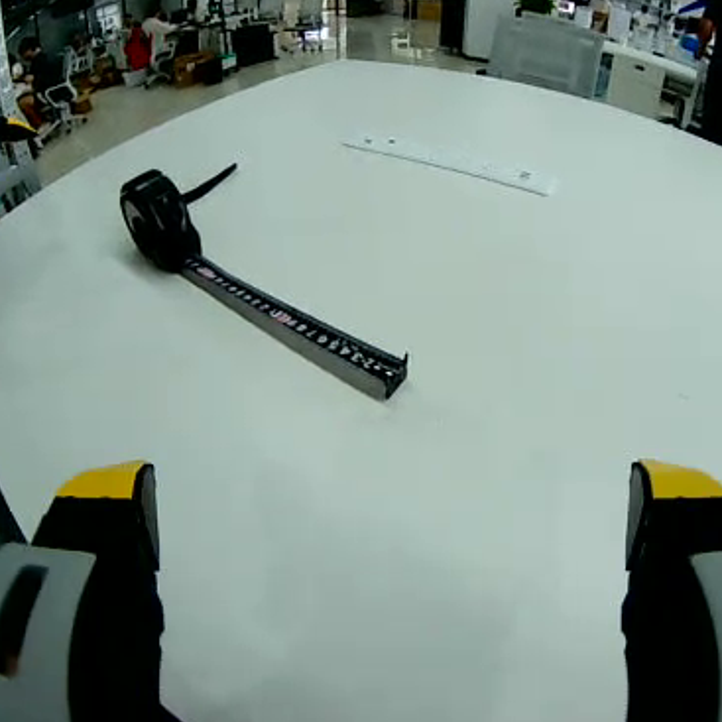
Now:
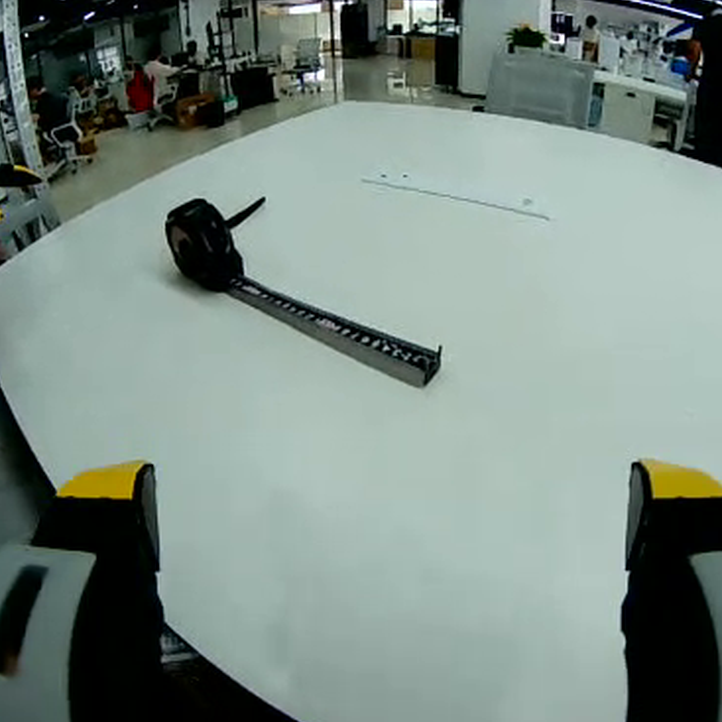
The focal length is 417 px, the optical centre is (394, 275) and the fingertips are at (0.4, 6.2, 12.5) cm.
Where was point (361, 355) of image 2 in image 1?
[317, 356]
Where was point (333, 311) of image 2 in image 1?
[289, 302]
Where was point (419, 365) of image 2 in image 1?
[380, 375]
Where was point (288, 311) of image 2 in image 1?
[242, 300]
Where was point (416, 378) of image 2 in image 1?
[376, 389]
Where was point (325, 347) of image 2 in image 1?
[278, 344]
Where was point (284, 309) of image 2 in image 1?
[238, 297]
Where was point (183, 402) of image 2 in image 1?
[123, 403]
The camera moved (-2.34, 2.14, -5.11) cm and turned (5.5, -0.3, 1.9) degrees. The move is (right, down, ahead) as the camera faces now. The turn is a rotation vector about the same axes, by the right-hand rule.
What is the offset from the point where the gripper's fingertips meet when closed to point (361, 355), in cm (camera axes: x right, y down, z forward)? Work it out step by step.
In image 1: (317, 356)
Lens distortion: small
Without the rotation = (317, 356) rotated by (-5.5, 0.3, -1.9) degrees = (321, 401)
Disparity in y = 401 − 355 = 46 px
Pixels from centre = 401 − 275 = 126 px
Depth = (focal length × move down − pixels from centre × move ahead) ÷ disparity = (417 × 2.14 − 126 × (-5.11)) ÷ 46 = (892.38 − (-643.86)) ÷ 46 = 1536.24 ÷ 46 = 33.4 cm
Right of the camera = (x − centre x) × depth ÷ focal length = (361 − 394) × 33.4 ÷ 417 = -2.6 cm
Down from the camera = (y − centre y) × depth ÷ focal length = (355 − 275) × 33.4 ÷ 417 = 6.4 cm
Offset = (right, down, depth) − fingertips = (-2.6, 6.4, 33.4) − (0.4, 6.2, 12.5) = (-3.0, 0.2, 20.9) cm
Between the fingers? no
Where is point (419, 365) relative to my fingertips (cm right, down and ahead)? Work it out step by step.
In image 1: (380, 375)
Lens distortion: small
Without the rotation = (380, 375) rotated by (-5.5, 0.3, -1.9) degrees = (386, 419)
Disparity in y = 419 − 365 = 54 px
Pixels from centre = 419 − 275 = 144 px
Depth = (focal length × move down − pixels from centre × move ahead) ÷ disparity = (417 × 2.14 − 144 × (-5.11)) ÷ 54 = (892.38 − (-735.84)) ÷ 54 = 1628.22 ÷ 54 = 30.2 cm
Right of the camera ≈ 1.9 cm
Down from the camera ≈ 6.7 cm
Offset = (right, down, depth) − fingertips = (1.9, 6.7, 30.2) − (0.4, 6.2, 12.5) = (1.5, 0.5, 17.7) cm
Between the fingers? no
